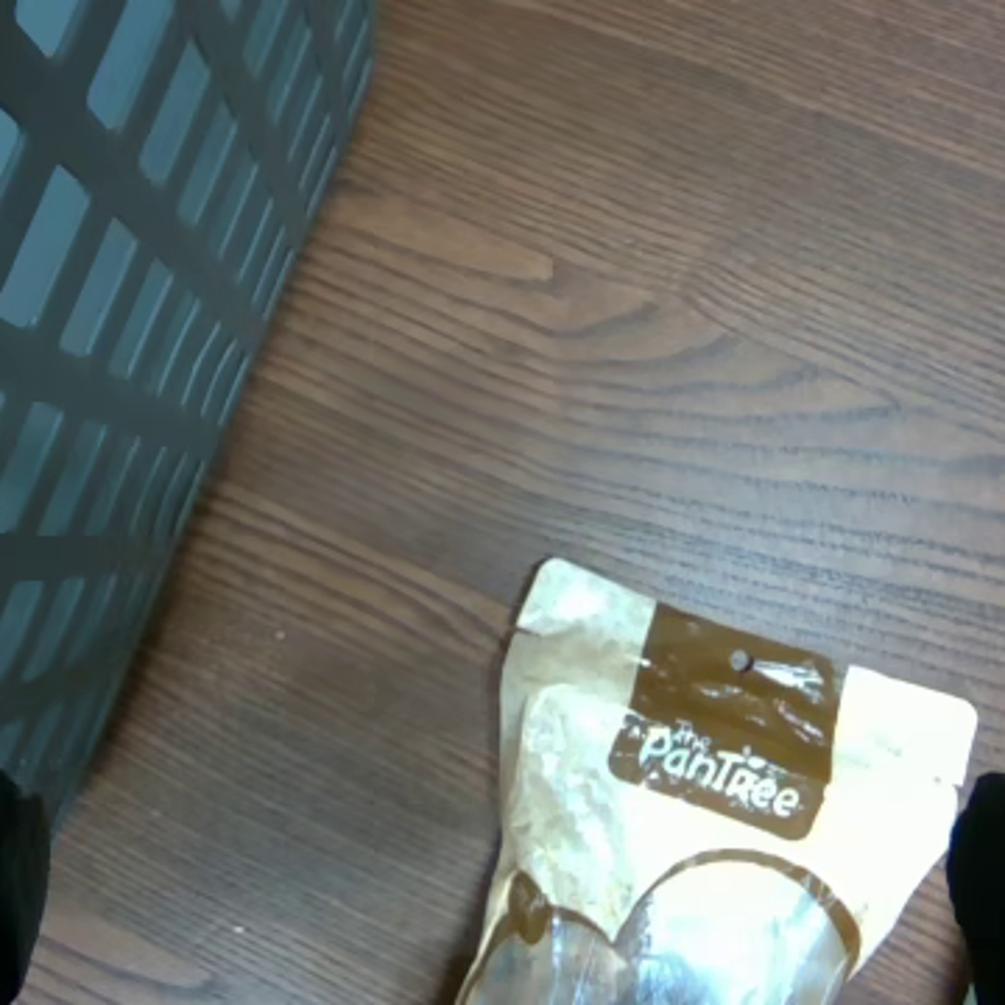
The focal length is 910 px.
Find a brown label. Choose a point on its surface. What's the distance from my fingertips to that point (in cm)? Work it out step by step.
Where the fingertips would meet: at (457, 826), depth ≈ 9.5 cm
Brown label: at (727, 738), depth ≈ 30.2 cm
Forward = object depth - fingertip depth = 30.2 - 9.5 = 20.7 cm
Right of the fingertips ≈ 8.8 cm
Down from the fingertips ≈ 4.4 cm
Total distance = √(forward² + right² + down²) = √(20.7² + 8.8² + 4.4²) = 22.9 cm
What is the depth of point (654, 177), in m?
0.33
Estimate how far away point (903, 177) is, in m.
0.33
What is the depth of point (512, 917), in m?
0.29
